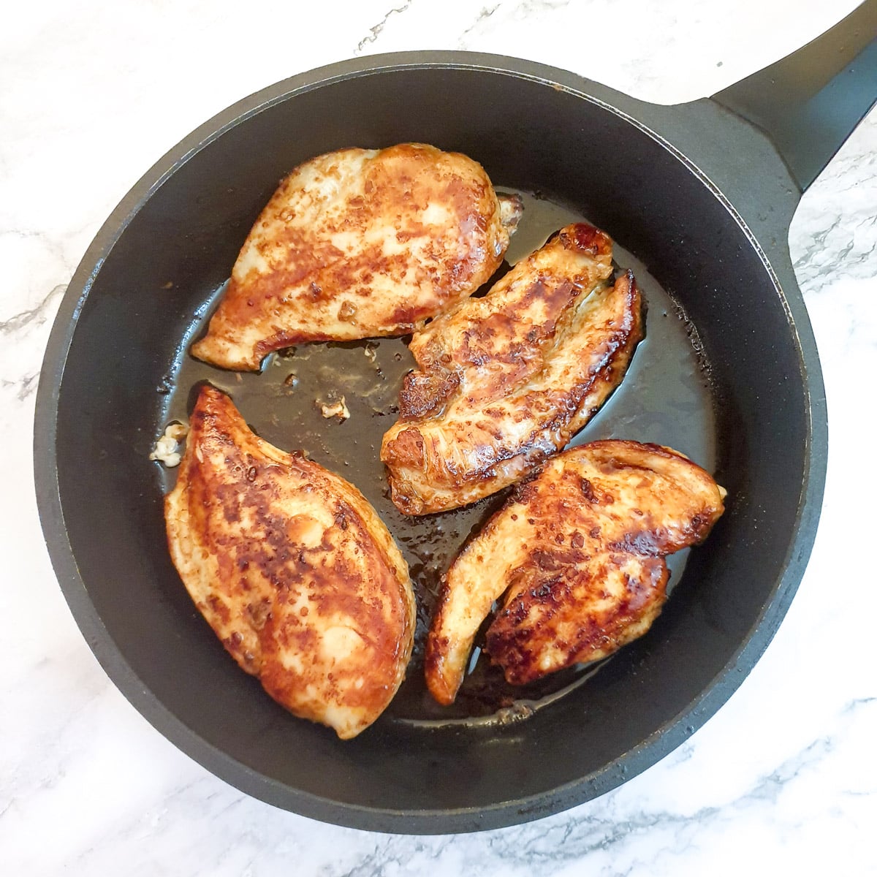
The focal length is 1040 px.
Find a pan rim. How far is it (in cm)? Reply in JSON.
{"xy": [242, 769], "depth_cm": 36.2}
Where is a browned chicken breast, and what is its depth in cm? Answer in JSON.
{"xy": [291, 571], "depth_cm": 39.5}
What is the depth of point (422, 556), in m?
0.420
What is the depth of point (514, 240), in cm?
43.7
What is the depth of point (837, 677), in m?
0.424
